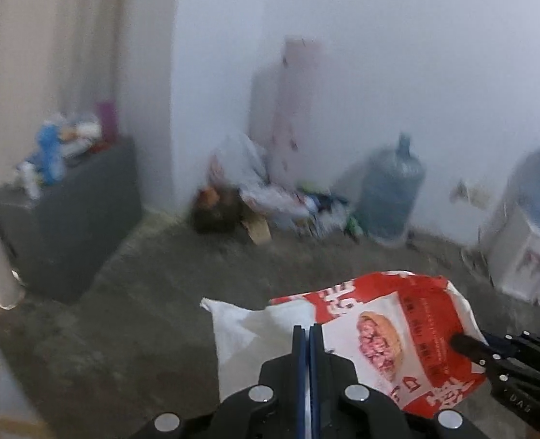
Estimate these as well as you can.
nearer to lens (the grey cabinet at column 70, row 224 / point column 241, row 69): the grey cabinet at column 70, row 224
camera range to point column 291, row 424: 6.4 centimeters
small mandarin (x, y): no small mandarin in view
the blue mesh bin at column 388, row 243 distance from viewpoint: not found
